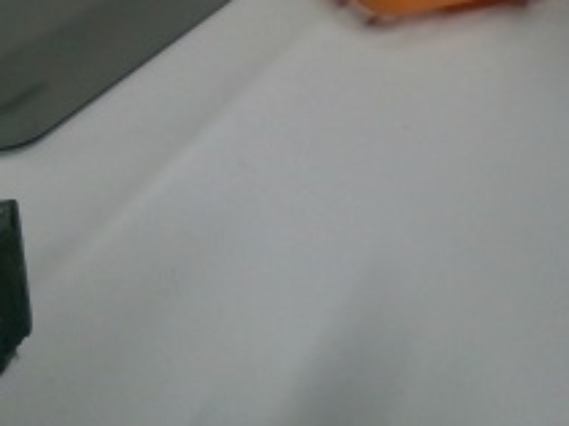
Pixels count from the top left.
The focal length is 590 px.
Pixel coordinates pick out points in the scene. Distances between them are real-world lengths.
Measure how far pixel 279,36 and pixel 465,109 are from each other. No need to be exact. The real-world distance between pixel 279,36 and pixel 465,109 is approximately 9 cm.
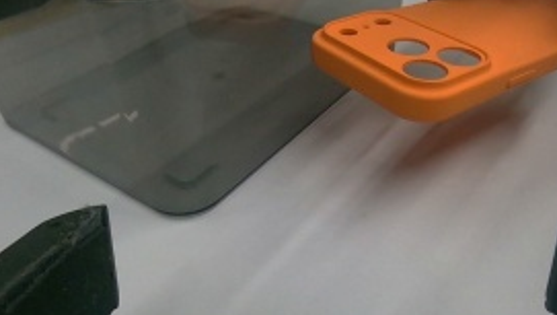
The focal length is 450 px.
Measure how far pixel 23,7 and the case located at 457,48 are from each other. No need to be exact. The real-world distance between pixel 23,7 and the case located at 457,48 is approximately 17 cm.
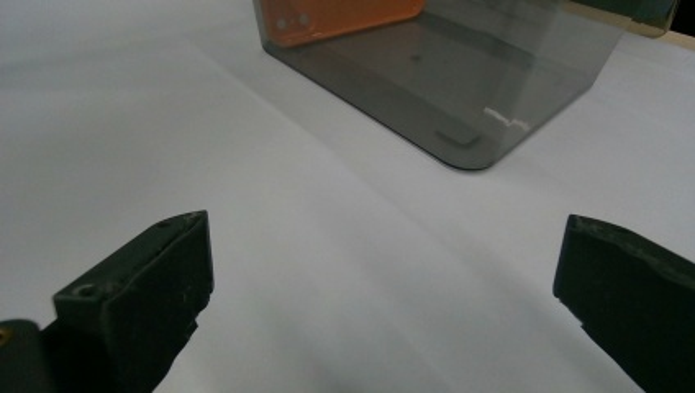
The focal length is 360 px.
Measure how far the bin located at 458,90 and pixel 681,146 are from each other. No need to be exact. The real-world distance between the bin located at 458,90 and pixel 681,146 is approximately 14 cm.
